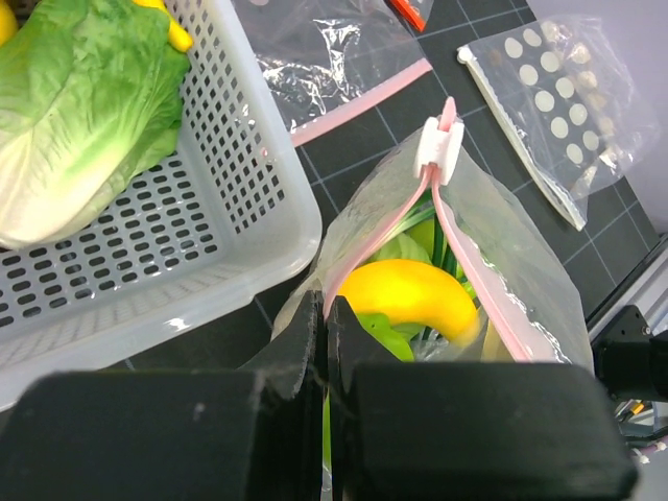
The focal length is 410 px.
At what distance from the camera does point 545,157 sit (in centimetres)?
52.1

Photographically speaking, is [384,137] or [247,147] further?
[384,137]

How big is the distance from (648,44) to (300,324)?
2.281 ft

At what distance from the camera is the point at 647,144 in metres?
0.594

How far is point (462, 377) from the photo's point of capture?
0.112ft

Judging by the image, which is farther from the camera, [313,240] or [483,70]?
[483,70]

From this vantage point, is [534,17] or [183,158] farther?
[534,17]

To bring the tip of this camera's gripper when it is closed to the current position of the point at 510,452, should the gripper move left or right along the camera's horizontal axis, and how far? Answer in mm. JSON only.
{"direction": "right", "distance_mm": 17}

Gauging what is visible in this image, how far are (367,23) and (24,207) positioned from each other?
0.378 m

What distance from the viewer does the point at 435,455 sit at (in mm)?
30

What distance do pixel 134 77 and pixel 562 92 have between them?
21.41 inches

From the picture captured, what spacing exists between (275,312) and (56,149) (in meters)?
0.190

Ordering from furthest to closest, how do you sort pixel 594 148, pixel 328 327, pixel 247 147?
pixel 594 148 → pixel 247 147 → pixel 328 327

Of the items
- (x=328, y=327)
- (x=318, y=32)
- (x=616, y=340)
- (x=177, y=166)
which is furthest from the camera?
(x=616, y=340)

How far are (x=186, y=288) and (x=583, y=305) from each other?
18.35 inches

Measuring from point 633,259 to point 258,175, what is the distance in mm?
541

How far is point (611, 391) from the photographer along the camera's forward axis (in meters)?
0.455

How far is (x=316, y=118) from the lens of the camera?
1.296 feet

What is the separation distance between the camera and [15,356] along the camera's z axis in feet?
0.682

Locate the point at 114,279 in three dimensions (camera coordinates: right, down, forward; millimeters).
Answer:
(-160, 19, 296)

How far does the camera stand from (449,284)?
0.249 m

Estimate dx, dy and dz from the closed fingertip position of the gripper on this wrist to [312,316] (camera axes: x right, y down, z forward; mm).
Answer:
(-3, 0, -35)

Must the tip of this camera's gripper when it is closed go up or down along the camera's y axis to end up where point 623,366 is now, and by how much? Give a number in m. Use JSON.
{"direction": "down", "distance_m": 0.106}

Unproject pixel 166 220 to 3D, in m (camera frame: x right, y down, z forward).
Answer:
(-0.132, -0.025, 0.320)

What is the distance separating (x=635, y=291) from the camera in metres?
0.538

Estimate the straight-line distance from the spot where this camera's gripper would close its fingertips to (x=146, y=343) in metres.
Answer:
0.114

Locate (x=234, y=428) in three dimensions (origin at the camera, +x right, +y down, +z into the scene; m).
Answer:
(-0.008, 0.014, 0.031)
